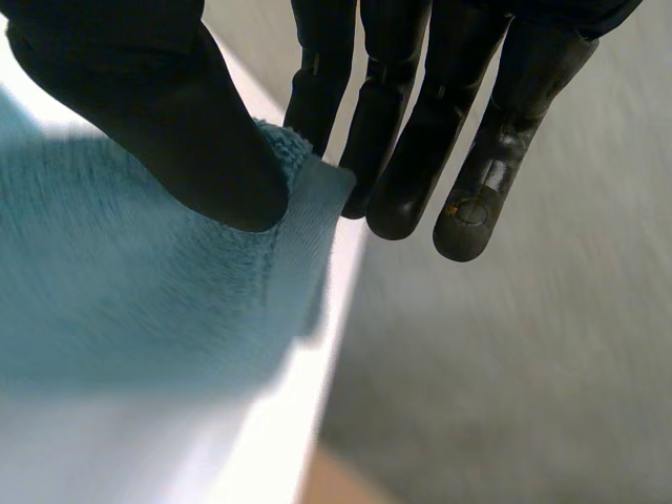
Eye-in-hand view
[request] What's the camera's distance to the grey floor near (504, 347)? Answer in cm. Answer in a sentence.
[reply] Measured from the camera, the grey floor near (504, 347) is 75.1 cm away.
